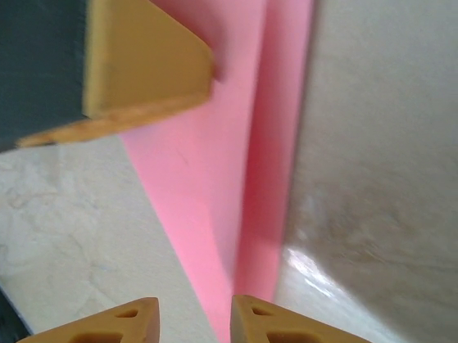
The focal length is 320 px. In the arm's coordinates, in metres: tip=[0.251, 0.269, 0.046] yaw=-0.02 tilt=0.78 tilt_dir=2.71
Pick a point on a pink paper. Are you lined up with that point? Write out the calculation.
Pink paper: pixel (191, 157)
Going straight down, the gripper lands at: (262, 272)
Offset right in the picture ≈ -0.035 m
Offset up in the picture ≈ 0.041 m
Picture right, in the arm's axes = (cos(yaw), sin(yaw)) = (cos(-0.02), sin(-0.02)) = (1.000, -0.020)
Picture up, in the arm's axes = (-sin(yaw), cos(yaw)) = (0.020, 1.000)
Move = offset right × picture right + offset up × picture up = -0.035 × (1.000, -0.020) + 0.041 × (0.020, 1.000) = (-0.034, 0.042) m
Goal = tip + move = (0.251, 0.269) + (-0.034, 0.042) = (0.217, 0.311) m
Distance to move = √((-0.034)² + 0.042²) = 0.054 m
Lined up (within 0.02 m)? 0.054 ≥ 0.02, so no
